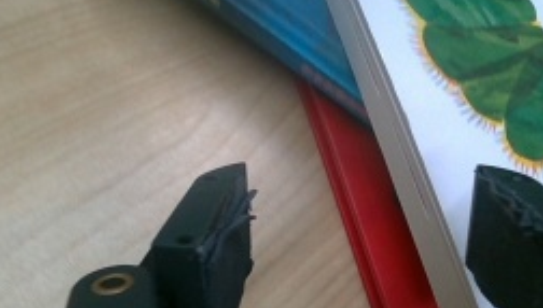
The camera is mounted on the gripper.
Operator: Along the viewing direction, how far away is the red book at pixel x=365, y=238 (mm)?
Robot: Approximately 140 millimetres
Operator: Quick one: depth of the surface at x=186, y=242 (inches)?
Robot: Approximately 2.8 inches
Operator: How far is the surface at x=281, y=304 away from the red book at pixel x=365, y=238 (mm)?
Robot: Approximately 32 millimetres
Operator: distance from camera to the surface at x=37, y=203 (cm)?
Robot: Approximately 13.6 centimetres
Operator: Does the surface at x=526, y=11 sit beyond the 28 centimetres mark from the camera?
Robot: No
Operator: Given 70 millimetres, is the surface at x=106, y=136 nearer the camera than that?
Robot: No
